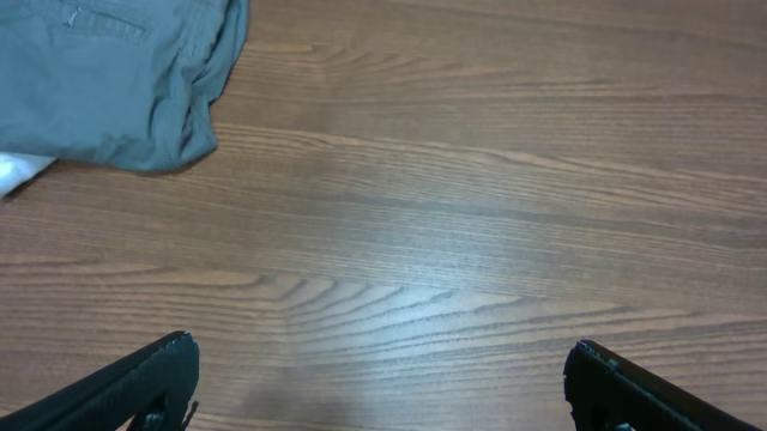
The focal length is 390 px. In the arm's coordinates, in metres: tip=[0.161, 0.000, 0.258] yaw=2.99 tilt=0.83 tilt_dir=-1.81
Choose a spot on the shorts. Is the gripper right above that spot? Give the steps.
Shorts: pixel (115, 65)
Spot straight below the gripper: (353, 364)
Error right in the image ≈ -0.237 m
Error up in the image ≈ 0.262 m
Image right, in the arm's axes = (cos(yaw), sin(yaw)) = (cos(2.99), sin(2.99)) = (-0.989, 0.151)
Image up, in the arm's axes = (-sin(yaw), cos(yaw)) = (-0.151, -0.989)
Move = error right × image right + error up × image up = -0.237 × (-0.989, 0.151) + 0.262 × (-0.151, -0.989) = (0.195, -0.295) m
Target = tip + move = (0.161, 0.000) + (0.195, -0.295) = (0.356, -0.295) m
Length of the move = √(0.195² + (-0.295)²) = 0.354 m
Lined up (within 0.02 m)? 0.354 ≥ 0.02, so no
